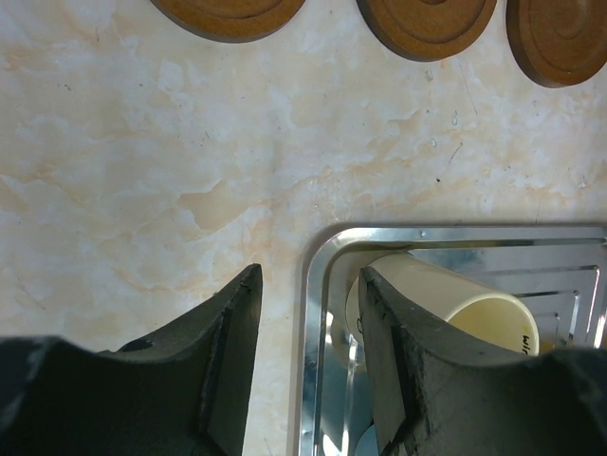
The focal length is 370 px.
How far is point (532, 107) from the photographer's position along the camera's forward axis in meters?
0.30

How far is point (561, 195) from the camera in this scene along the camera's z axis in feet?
1.07

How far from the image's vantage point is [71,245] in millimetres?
212

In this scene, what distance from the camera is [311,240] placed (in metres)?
0.26

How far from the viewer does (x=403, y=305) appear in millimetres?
102

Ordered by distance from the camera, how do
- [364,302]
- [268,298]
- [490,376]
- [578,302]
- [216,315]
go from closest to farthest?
1. [490,376]
2. [216,315]
3. [364,302]
4. [268,298]
5. [578,302]

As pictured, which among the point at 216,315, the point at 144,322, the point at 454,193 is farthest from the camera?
the point at 454,193

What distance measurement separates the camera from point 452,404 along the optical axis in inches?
2.09

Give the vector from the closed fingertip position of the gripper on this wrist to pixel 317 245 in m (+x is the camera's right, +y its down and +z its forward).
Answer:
(0.005, -0.007, 0.111)

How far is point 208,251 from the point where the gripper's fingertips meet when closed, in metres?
0.11

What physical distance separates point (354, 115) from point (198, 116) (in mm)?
102

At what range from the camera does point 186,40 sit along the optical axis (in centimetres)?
21.1

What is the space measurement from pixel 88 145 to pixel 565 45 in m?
0.35

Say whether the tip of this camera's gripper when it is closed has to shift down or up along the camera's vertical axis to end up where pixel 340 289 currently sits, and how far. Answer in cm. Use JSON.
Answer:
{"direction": "down", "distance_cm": 2.5}

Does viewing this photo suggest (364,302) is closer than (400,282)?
Yes

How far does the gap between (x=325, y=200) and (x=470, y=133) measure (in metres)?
0.13

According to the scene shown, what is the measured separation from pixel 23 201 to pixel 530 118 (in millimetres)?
359

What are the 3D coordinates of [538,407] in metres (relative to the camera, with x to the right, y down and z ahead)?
(0.024, 0.018, 0.038)

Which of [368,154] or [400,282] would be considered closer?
[400,282]

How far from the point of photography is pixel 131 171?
214 mm

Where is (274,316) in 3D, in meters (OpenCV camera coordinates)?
(-0.024, 0.062, 0.260)

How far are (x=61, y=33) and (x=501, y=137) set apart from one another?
302 mm

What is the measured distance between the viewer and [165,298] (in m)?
0.23

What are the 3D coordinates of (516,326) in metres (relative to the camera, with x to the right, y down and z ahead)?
(0.121, 0.057, 0.214)

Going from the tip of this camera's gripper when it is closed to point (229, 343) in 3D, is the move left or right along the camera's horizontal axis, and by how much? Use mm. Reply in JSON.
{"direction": "left", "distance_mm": 21}

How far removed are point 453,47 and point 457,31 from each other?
11 mm
